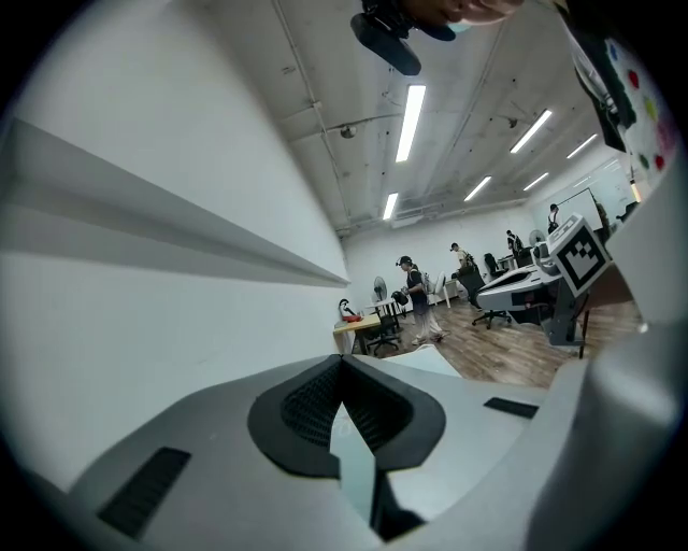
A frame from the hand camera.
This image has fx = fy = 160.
Q: Which is the more faraway one, the spot at column 376, row 319 or the spot at column 458, row 313?
A: the spot at column 458, row 313
Q: What distance separates the spot at column 472, row 294 from the camera?
A: 228 cm
Q: Please estimate how far the spot at column 376, row 319 lies from the spot at column 458, row 313.
A: 263 cm
Q: Camera distance of the spot at column 384, row 320?
A: 288 cm
Q: how far between the spot at column 472, row 294 and the spot at column 356, row 319
A: 203 cm
Q: How far does the spot at column 356, row 319 lie from the point of view of this shot?
A: 232 cm
Q: The spot at column 384, row 320 from the spot at column 486, row 255, distance?
A: 491 cm
Q: how far away is the spot at column 266, row 235 from the camera in this shot
A: 71 cm
